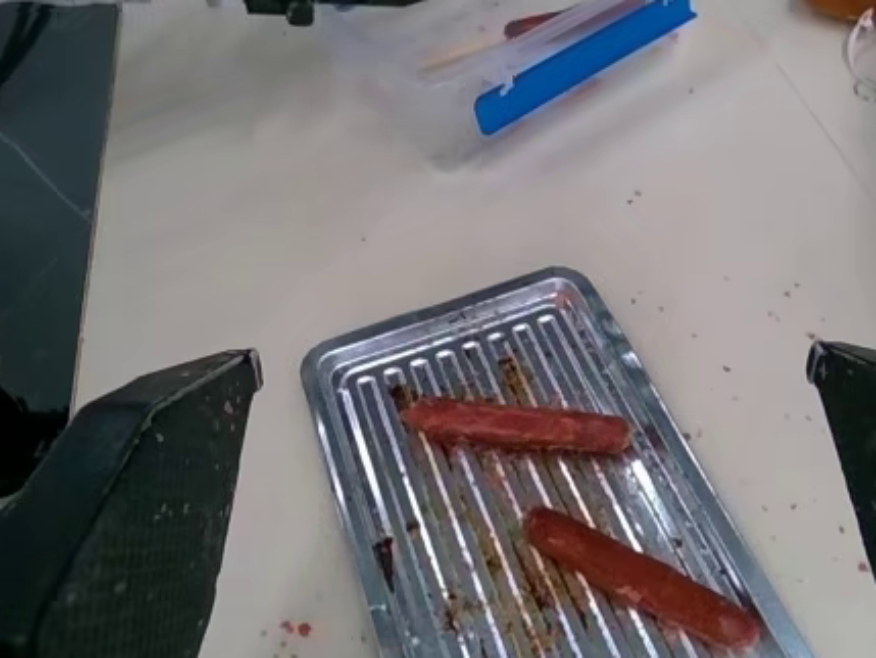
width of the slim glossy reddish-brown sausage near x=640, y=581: 2 cm
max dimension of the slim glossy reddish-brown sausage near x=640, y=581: 9 cm
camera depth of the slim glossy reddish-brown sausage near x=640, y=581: 28 cm
